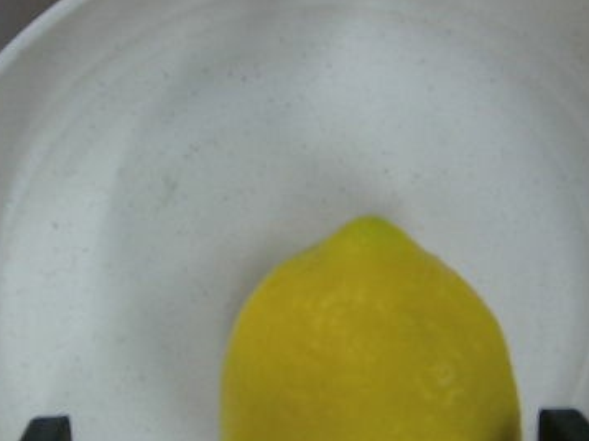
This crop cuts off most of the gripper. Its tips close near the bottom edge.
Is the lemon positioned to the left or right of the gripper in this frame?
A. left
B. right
B
